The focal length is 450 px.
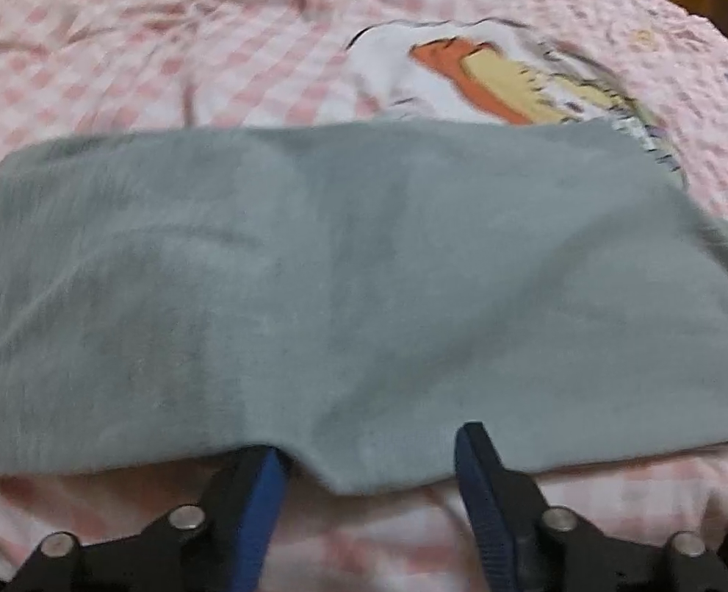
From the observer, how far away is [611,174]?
0.248m

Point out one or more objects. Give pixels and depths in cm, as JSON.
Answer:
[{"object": "grey pants", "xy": [359, 284], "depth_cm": 18.4}, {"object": "bed", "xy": [242, 34], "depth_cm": 33.7}]

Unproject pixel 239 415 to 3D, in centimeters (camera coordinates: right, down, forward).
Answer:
(-4.2, 3.9, 14.2)

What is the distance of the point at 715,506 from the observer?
176 mm

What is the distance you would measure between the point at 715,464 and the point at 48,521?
0.340 metres

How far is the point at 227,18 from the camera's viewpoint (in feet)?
1.148

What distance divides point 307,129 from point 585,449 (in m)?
0.198

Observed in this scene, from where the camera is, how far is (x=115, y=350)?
5.79 inches

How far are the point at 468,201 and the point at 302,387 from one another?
0.378 feet

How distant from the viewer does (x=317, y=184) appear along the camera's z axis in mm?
197

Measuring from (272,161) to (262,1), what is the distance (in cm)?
29.2

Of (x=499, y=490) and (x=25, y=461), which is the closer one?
(x=499, y=490)

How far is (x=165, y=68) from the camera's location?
0.258 meters

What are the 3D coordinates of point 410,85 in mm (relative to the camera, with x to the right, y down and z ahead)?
(32, -148, 292)

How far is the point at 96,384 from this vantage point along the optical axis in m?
0.143

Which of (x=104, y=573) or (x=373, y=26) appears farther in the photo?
(x=373, y=26)

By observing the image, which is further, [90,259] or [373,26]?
[373,26]

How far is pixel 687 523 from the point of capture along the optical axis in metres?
0.171
